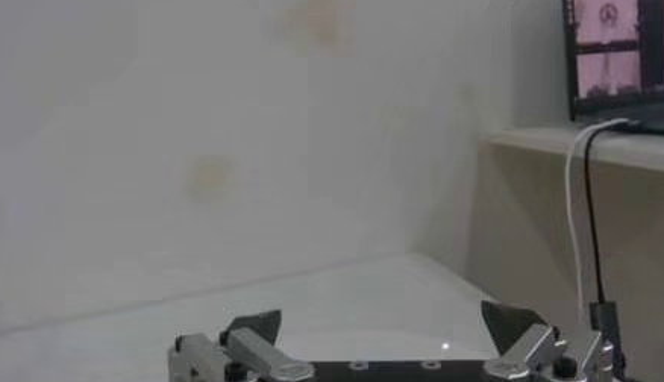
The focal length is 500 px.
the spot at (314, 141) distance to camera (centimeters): 65.1
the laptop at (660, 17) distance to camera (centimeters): 66.3
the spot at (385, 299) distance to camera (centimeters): 57.0
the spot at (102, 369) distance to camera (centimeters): 48.0
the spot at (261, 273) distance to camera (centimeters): 66.1
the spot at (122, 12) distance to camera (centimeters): 56.4
